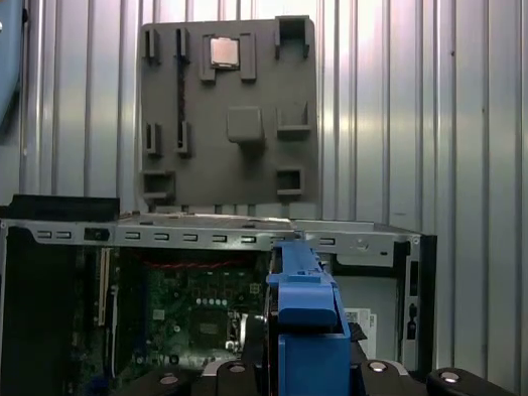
the small square silver chip near (224, 49) grip opening:
31 mm
camera range to the motherboard:
457 mm
